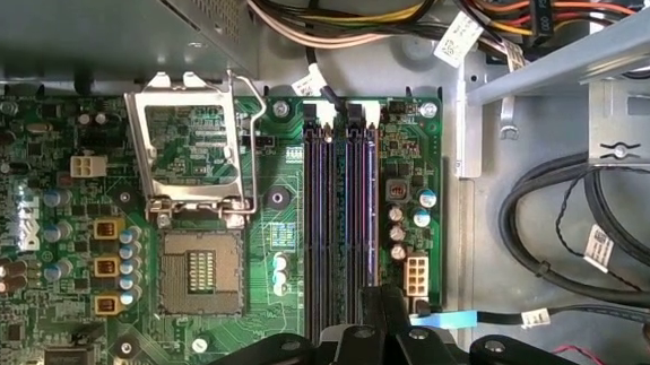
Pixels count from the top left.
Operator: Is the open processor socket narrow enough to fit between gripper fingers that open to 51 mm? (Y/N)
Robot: Y
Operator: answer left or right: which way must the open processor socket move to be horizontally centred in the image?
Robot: Right
